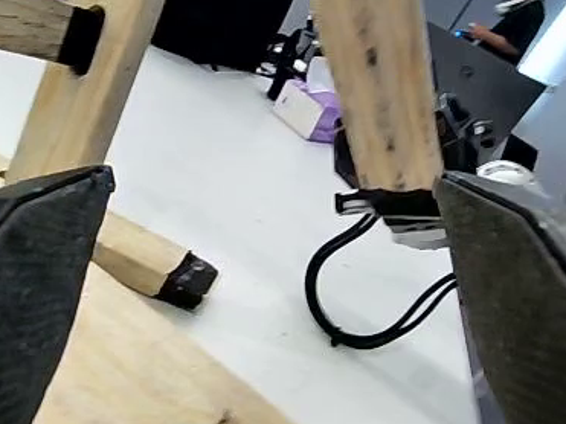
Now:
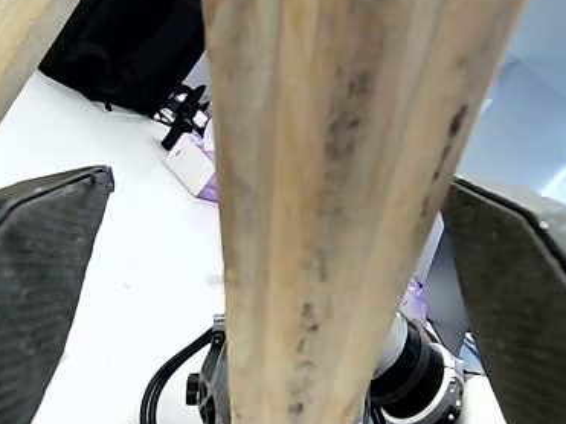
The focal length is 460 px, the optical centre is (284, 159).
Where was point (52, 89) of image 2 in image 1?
[163, 58]
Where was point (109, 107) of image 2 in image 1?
[214, 68]
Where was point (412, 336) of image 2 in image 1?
hidden
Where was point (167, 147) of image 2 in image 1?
[272, 97]
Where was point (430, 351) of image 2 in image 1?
out of view
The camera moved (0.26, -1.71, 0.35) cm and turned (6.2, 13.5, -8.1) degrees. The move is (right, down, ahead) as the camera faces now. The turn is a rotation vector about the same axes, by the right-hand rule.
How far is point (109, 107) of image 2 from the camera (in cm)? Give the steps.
In image 1: (214, 68)
Lens distortion: small
Corrected for the turn = (214, 68) rotated by (-6.2, -13.5, 8.1) degrees = (110, 98)
Shift in y = 98 - 107 = -9 px, too small to triangulate
Estimated depth: about 76.7 cm
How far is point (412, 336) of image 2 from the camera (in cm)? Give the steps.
In image 1: hidden, so can't triangulate
Estimated depth: about 32.6 cm
